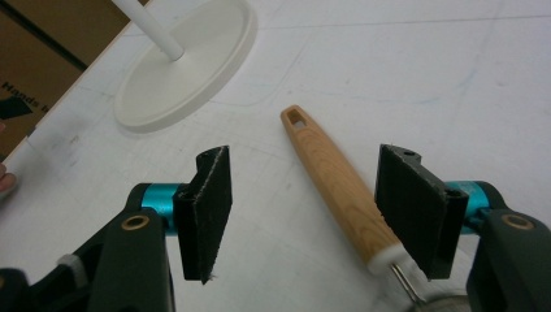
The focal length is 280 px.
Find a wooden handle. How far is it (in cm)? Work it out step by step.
Pixel: (347, 195)
Opposite edges: (319, 191), (353, 169)
Apparent size = √((353 - 319)² + (191 - 169)²) = 40 px
Actual size ≈ 2.2 cm
Depth = focal length · actual size / apparent size = 280 · 2.2 / 40 = 15.4 cm
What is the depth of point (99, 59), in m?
0.536
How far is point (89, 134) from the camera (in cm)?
37.1
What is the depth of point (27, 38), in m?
1.488
